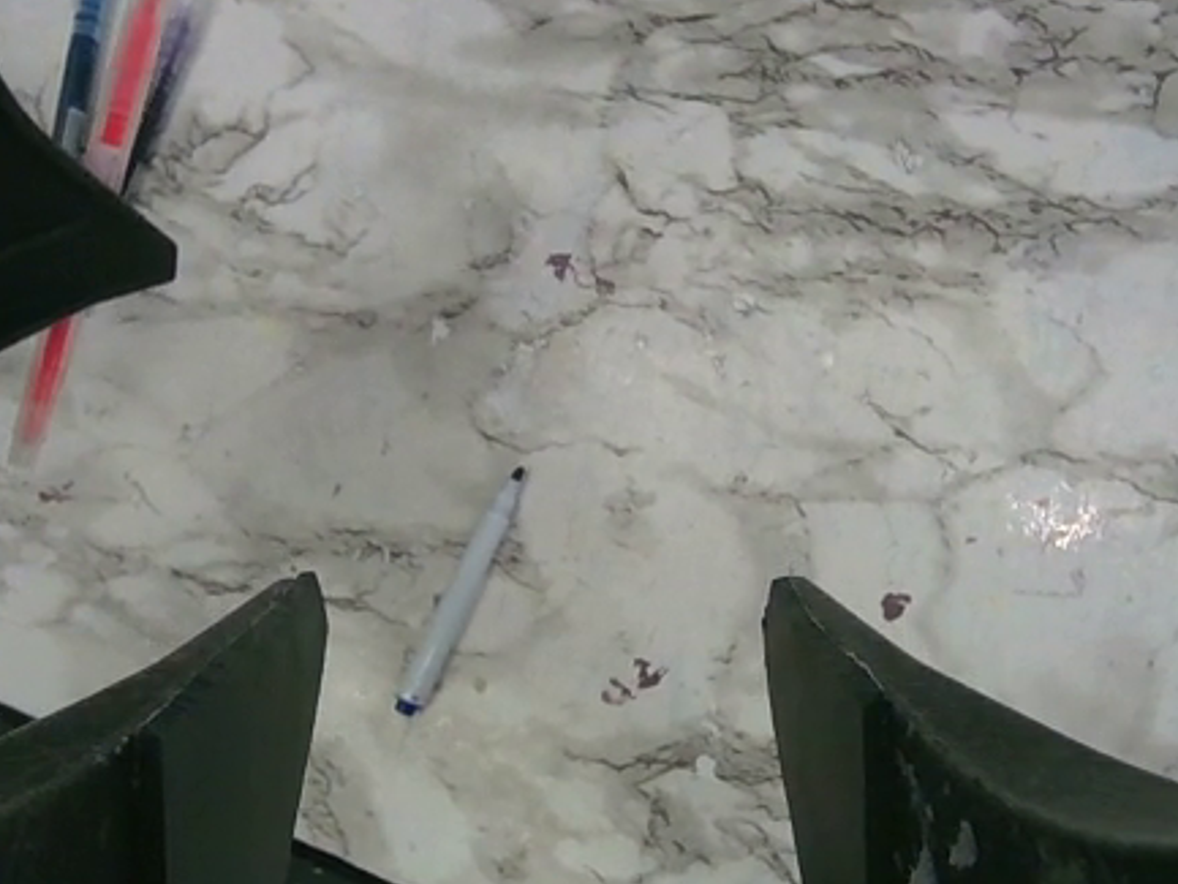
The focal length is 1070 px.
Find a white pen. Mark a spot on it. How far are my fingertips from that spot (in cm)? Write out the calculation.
Where the fingertips would meet: at (540, 607), depth ≈ 14.9 cm
White pen: at (461, 597), depth ≈ 34.5 cm
Forward = object depth − fingertip depth = 34.5 − 14.9 = 19.6 cm
Right of the fingertips ≈ -3.3 cm
Down from the fingertips ≈ 2.2 cm
Distance = √(forward² + right² + down²) = √(19.6² + (-3.3)² + 2.2²) = 20.0 cm
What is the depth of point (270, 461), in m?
0.367
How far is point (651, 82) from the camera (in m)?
0.354
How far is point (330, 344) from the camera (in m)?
0.367
